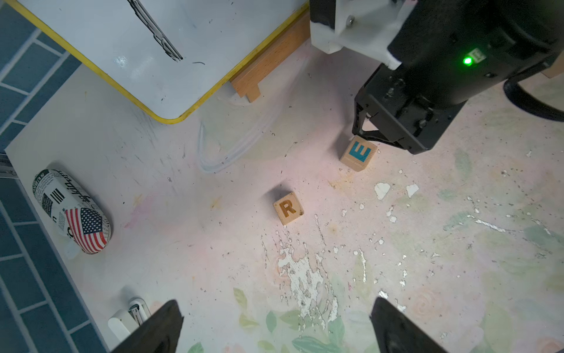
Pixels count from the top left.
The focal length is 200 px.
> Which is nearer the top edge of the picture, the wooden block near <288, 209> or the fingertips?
The wooden block near <288, 209> is closer to the top edge than the fingertips.
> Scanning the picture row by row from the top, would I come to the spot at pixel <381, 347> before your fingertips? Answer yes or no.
No.
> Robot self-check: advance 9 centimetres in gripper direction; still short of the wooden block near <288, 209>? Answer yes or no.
Yes
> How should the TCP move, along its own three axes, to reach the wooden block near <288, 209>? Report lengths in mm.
Using the gripper's own axes, the move from the fingertips to the wooden block near <288, 209> is 16 millimetres right, 44 millimetres down and 146 millimetres forward.
